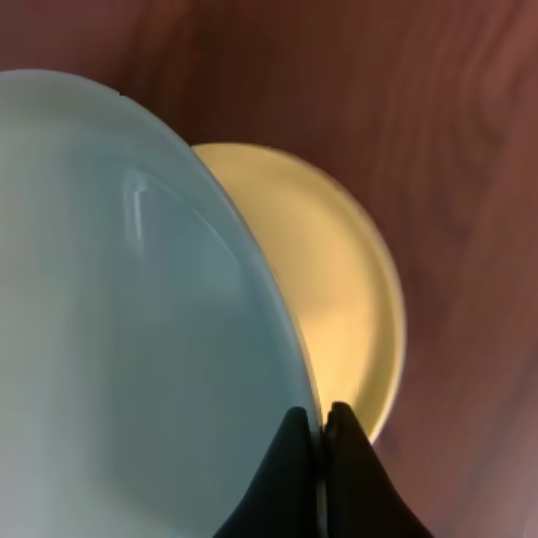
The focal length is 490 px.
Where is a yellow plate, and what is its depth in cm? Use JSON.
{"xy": [341, 284], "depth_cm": 24.2}
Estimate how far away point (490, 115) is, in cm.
24.2
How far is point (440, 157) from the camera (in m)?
0.244
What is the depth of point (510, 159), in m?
0.237
